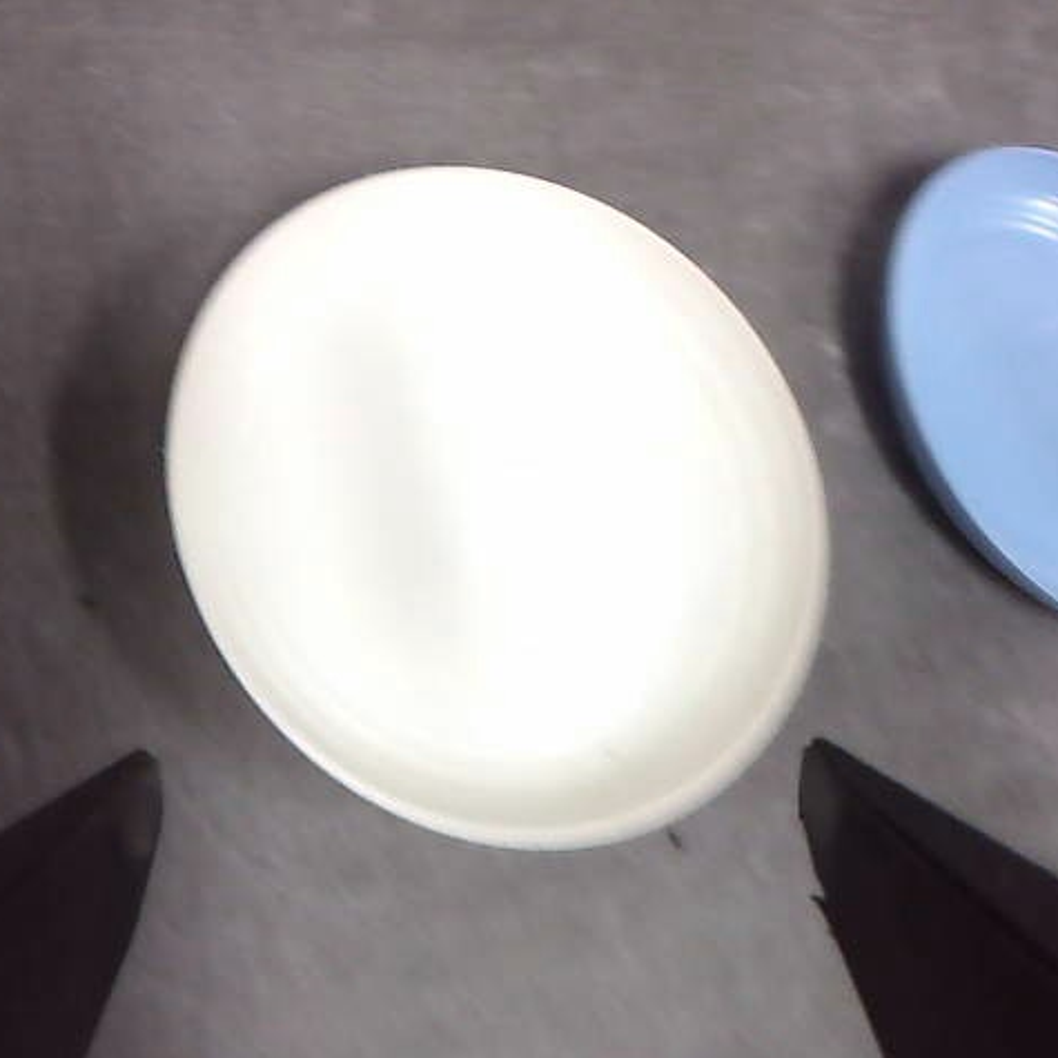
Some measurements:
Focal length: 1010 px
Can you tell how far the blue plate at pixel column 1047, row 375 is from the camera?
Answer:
40.8 cm
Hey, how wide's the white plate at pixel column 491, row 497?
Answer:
20.7 cm
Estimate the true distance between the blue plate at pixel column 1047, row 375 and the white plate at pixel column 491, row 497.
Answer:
24.7 cm
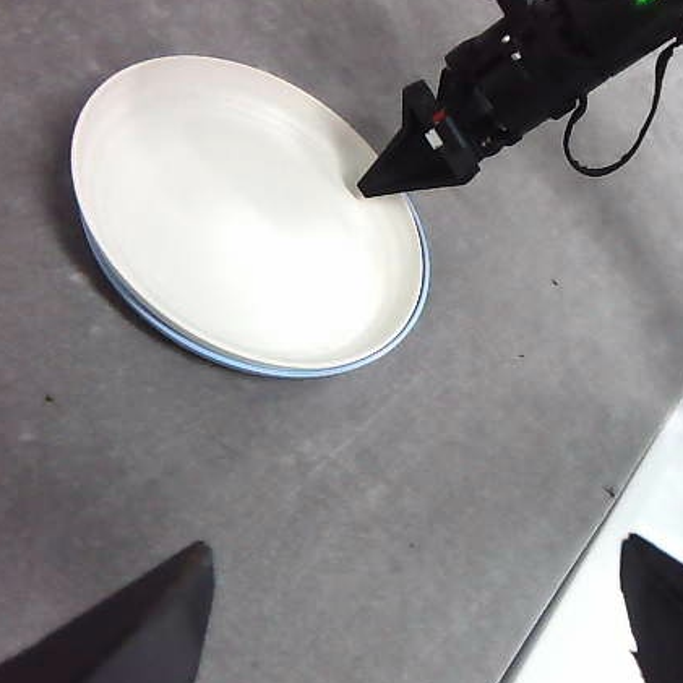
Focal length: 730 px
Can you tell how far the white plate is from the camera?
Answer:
44.1 cm
